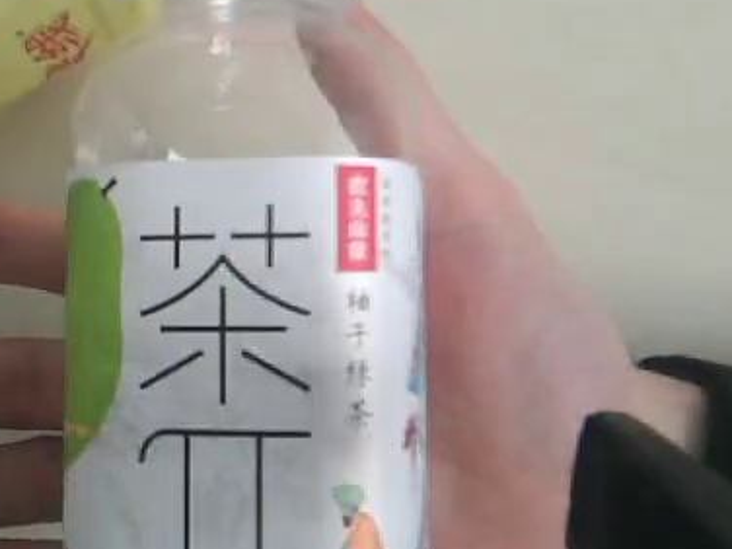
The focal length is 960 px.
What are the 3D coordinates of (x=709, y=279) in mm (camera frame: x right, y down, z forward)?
(97, 1, 286)

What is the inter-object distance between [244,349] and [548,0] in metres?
0.192

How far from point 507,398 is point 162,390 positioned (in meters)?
0.076

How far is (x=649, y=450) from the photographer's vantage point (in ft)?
0.357

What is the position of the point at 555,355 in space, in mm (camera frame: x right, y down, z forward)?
(36, 15, 189)

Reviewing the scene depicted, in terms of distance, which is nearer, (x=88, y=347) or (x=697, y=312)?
(x=88, y=347)

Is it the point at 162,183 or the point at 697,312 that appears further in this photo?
the point at 697,312

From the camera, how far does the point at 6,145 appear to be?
27.4 centimetres

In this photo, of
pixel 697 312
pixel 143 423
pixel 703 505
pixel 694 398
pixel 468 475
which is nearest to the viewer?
pixel 703 505

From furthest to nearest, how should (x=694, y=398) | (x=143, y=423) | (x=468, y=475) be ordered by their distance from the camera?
(x=694, y=398), (x=468, y=475), (x=143, y=423)

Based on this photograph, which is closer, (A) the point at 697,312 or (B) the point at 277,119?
(B) the point at 277,119

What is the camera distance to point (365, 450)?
13.5cm

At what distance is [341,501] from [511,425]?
0.195ft

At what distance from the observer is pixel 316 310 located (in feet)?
0.440

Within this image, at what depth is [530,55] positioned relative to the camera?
0.285 metres

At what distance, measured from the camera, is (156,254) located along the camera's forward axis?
0.132m

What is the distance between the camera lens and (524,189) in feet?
0.930

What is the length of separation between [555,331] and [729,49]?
5.62 inches

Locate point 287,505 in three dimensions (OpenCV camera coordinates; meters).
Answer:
(-0.011, 0.031, 0.132)

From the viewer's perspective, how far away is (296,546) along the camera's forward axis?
5.18 inches

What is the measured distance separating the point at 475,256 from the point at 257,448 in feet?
0.226

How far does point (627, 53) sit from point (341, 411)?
19.2 cm

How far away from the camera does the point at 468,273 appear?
0.184 metres
